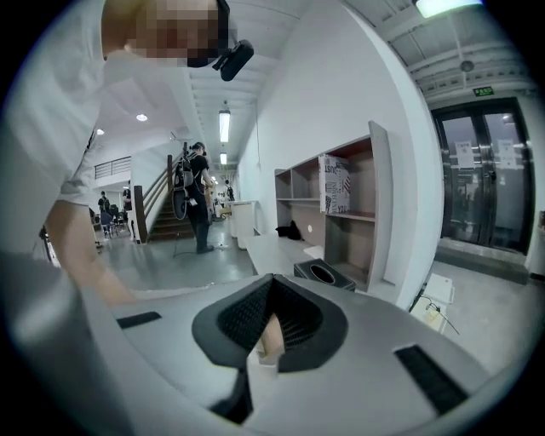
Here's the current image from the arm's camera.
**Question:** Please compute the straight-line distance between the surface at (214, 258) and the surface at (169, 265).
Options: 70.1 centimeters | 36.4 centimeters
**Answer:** 70.1 centimeters

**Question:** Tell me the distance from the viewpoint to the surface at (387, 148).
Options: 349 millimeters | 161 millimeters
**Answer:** 349 millimeters

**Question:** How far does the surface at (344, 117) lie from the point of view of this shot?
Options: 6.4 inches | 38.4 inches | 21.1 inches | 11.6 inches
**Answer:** 21.1 inches

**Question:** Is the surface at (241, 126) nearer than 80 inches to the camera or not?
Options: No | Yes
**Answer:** No

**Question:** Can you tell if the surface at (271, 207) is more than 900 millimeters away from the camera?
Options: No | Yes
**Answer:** Yes

